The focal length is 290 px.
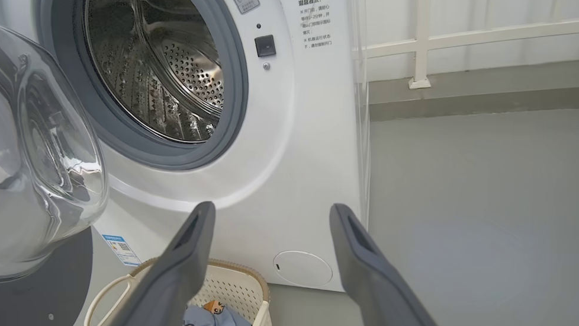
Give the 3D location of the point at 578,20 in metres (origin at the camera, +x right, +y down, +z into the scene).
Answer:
(0.853, -0.420, 0.879)

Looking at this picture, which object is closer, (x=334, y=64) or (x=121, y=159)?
(x=334, y=64)

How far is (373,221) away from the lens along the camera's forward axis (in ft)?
2.253

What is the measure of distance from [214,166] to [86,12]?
0.309 m

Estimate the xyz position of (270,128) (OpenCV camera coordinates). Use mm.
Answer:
(-25, -45, 387)

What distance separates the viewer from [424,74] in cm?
102.5

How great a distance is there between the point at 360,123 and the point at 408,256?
0.346m

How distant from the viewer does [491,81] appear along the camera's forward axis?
1.025 metres

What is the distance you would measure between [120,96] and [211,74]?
24.1cm

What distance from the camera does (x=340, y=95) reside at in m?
0.323

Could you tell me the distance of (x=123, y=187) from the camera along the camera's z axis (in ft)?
1.628

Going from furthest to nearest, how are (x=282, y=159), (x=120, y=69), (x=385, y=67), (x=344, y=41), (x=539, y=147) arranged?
(x=385, y=67) → (x=539, y=147) → (x=120, y=69) → (x=282, y=159) → (x=344, y=41)

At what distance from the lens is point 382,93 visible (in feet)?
3.466

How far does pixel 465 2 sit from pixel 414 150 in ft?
1.596

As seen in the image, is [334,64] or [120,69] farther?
[120,69]

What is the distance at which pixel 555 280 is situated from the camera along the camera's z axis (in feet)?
1.671

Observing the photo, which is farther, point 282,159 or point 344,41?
point 282,159

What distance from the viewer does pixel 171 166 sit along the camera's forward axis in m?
0.451

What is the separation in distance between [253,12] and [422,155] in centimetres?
72.3

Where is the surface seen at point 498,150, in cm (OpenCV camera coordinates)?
(57.3, -3.3, 84.3)

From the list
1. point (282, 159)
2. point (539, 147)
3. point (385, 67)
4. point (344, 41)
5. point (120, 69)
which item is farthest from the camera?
point (385, 67)

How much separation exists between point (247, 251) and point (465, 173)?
1.966ft

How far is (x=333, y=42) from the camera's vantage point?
29.5 cm
